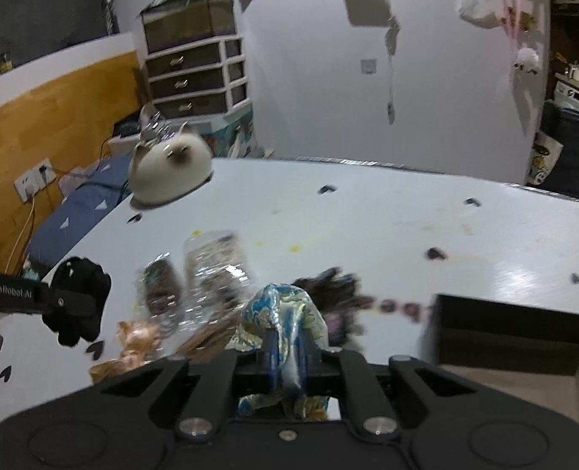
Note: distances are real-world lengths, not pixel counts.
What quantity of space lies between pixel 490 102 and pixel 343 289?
1062 mm

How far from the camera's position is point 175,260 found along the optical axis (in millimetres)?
432

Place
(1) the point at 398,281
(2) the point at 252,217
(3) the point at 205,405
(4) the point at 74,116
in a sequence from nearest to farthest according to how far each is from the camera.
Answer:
(3) the point at 205,405 < (1) the point at 398,281 < (2) the point at 252,217 < (4) the point at 74,116

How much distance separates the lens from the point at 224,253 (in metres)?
0.387

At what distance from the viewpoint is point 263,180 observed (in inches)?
23.51

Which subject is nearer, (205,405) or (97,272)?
(205,405)

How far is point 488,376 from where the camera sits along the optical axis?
0.236m

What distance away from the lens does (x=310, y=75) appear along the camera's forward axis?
43.00 inches

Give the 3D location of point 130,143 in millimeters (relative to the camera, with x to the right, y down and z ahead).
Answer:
(-630, -373, 1102)

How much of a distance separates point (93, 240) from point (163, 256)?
188 millimetres

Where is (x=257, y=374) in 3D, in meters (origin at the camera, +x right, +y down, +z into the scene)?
(-0.010, 0.041, 0.087)

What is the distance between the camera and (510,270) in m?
0.343

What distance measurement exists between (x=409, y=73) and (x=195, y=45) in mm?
750

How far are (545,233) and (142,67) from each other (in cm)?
162.9

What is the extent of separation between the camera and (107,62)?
1050mm

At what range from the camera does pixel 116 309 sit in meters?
0.362

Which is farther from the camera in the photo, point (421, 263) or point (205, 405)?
point (421, 263)

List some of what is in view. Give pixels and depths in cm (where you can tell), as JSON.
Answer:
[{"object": "bench", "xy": [409, 236], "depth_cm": 42.2}, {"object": "plastic-wrapped cords", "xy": [215, 260]}, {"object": "blue-and-gold brocade pouch", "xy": [280, 311]}, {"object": "open black box", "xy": [513, 323], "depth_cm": 23.2}, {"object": "peach ribbon", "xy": [130, 345], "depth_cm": 27.9}]
